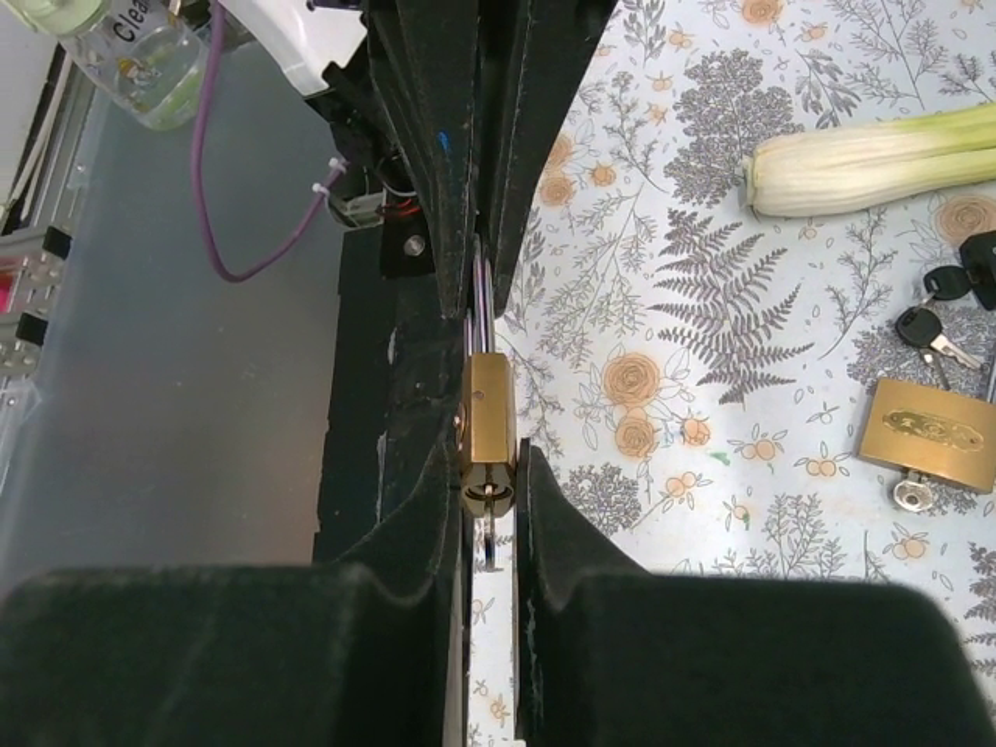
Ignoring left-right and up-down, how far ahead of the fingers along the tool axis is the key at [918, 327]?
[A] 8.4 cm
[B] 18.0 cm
[B] 18.0 cm
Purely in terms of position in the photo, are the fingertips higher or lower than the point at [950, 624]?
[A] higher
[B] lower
[A] higher
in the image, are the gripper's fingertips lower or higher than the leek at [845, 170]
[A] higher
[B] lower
[B] lower
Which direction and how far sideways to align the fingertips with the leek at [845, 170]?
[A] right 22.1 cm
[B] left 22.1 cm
[A] right 22.1 cm
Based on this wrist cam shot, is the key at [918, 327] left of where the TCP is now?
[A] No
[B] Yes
[A] No
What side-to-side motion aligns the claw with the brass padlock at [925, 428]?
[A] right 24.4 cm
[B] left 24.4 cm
[A] right 24.4 cm
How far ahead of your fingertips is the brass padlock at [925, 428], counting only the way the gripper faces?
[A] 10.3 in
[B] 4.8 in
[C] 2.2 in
[B] 4.8 in
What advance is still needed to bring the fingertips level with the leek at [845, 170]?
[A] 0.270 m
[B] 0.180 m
[A] 0.270 m
